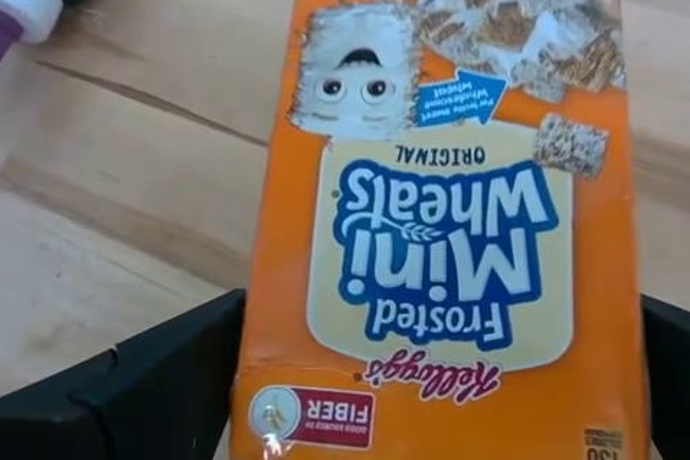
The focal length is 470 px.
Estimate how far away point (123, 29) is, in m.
0.164
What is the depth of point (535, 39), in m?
0.097
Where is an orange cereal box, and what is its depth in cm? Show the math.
Pixel: (441, 372)
Opposite edges: (258, 235), (633, 235)
Apparent size = 633 - 258 = 375 px
Actual size ~ 7.2 cm
Depth = focal length * actual size / apparent size = 470 * 7.2 / 375 = 9.0 cm
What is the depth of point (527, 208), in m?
0.090
